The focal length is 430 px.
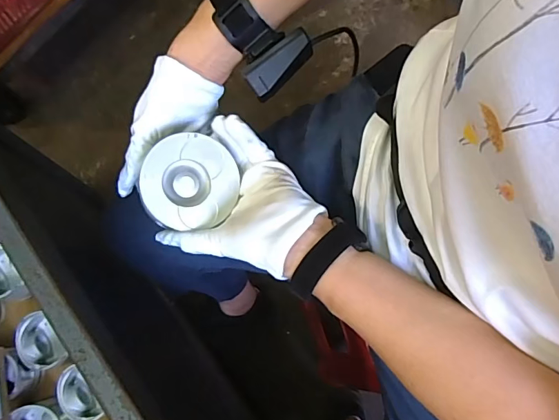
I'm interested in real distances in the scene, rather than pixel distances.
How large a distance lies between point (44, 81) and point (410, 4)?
3.168ft

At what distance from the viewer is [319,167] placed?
426mm

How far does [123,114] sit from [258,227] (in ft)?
2.98

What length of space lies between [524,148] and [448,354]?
15.0 cm

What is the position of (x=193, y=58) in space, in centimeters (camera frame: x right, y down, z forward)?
(-8.1, -14.3, 41.3)

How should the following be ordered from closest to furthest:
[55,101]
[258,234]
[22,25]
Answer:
[258,234]
[22,25]
[55,101]

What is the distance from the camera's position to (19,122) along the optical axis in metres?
1.09

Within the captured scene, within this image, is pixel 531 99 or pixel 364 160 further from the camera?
pixel 364 160

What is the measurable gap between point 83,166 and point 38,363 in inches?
21.37

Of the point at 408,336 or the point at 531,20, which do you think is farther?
the point at 408,336

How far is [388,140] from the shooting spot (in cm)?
37.1

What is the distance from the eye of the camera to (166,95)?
41.4 cm

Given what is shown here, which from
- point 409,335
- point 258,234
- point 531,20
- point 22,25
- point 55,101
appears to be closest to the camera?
point 531,20

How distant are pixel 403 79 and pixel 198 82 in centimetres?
19.2

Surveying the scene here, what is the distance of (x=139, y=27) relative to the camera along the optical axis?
115.3cm

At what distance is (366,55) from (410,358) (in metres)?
0.99

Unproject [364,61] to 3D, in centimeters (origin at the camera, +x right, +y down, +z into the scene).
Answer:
(21.9, -38.4, 113.8)

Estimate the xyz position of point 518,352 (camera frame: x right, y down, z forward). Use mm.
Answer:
(157, 94, 279)

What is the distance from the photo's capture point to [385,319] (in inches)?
11.88

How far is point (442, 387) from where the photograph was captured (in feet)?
0.90

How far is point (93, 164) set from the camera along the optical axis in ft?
3.58

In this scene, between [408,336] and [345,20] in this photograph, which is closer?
[408,336]

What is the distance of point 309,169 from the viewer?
42.5 cm
